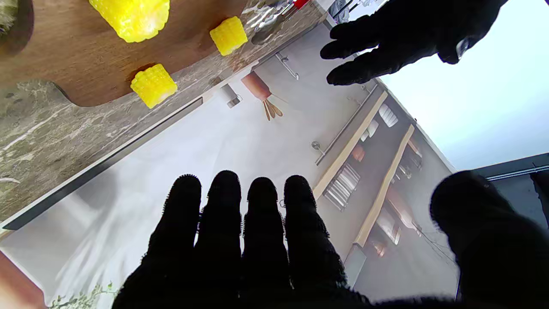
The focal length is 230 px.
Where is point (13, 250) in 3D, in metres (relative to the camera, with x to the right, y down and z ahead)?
(-0.477, 0.183, 0.430)

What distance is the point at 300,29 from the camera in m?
0.745

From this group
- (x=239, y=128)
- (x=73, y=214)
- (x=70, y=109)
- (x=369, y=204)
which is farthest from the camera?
(x=369, y=204)

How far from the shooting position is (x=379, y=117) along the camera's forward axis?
3.574 feet

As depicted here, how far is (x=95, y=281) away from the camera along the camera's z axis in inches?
18.54

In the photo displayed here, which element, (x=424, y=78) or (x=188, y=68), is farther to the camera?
(x=424, y=78)

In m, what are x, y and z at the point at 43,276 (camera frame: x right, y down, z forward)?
(-0.428, 0.236, 0.439)

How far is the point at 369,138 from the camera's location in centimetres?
100.6

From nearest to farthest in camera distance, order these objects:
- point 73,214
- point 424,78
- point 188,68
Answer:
1. point 188,68
2. point 73,214
3. point 424,78

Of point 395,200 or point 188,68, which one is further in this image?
point 395,200

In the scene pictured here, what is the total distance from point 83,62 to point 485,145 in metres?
1.730

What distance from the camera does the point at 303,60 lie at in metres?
0.942

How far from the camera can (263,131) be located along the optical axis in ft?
2.498

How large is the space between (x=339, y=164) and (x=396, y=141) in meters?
0.419

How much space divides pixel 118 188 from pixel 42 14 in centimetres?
47.3

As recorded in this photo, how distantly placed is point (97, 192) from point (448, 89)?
1479 millimetres

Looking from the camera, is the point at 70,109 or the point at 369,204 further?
the point at 369,204

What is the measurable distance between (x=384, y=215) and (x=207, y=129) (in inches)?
28.94

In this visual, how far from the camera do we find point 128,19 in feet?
0.516

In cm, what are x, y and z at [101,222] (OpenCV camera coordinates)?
(-36.0, 15.0, 50.7)

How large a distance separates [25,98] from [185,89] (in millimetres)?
288

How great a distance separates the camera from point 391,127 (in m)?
1.119

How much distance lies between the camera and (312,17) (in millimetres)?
721
